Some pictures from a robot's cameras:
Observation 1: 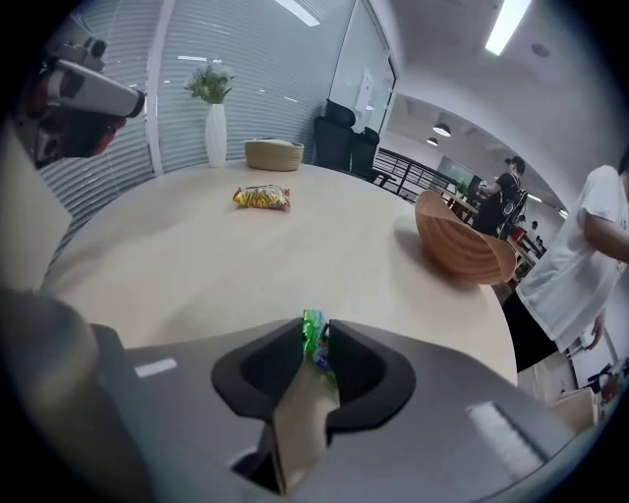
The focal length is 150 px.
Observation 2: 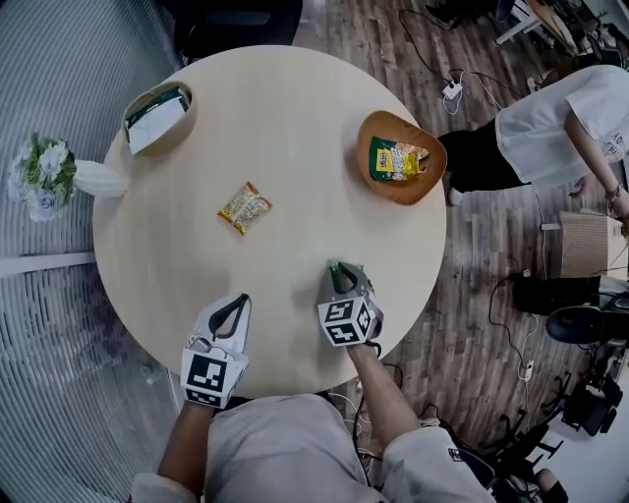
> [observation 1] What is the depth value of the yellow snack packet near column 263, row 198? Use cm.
23.9 centimeters
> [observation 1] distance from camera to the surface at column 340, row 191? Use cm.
41.4 centimeters
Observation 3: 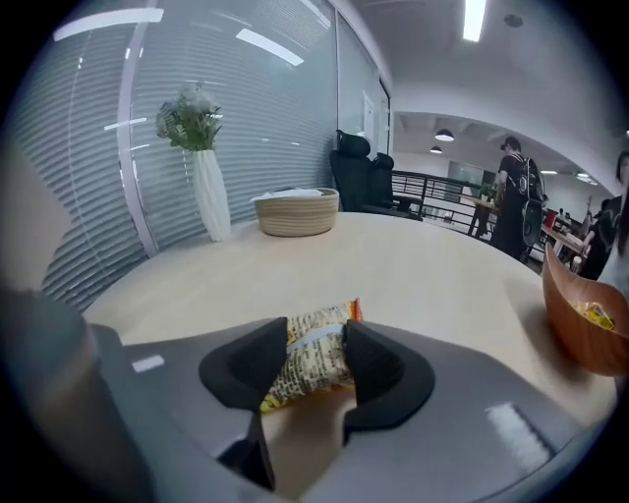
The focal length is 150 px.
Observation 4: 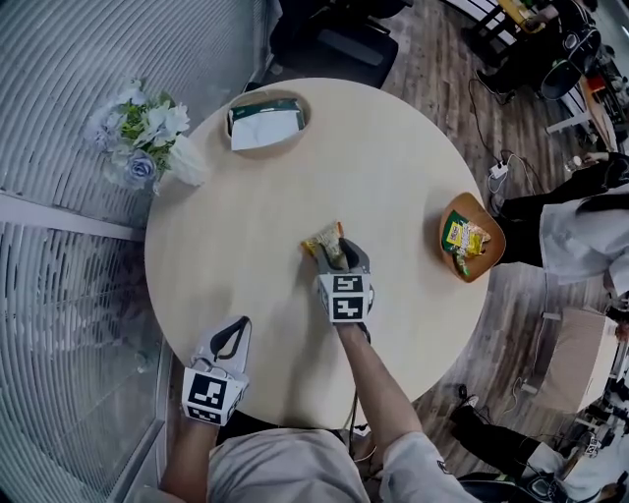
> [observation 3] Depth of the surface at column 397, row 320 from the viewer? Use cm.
13.9 centimeters
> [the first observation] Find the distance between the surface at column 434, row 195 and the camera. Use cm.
27.5 centimeters
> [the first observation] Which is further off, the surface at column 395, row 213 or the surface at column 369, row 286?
The surface at column 395, row 213
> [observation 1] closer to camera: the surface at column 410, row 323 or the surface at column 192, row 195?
The surface at column 410, row 323
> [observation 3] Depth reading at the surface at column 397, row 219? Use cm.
44.8 centimeters
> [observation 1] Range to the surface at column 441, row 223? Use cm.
17.3 centimeters
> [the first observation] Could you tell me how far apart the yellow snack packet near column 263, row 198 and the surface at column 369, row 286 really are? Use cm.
21.5 centimeters
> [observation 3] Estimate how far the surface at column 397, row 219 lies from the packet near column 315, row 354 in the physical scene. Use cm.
47.8 centimeters
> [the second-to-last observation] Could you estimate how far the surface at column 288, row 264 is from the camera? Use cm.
24.0 centimeters
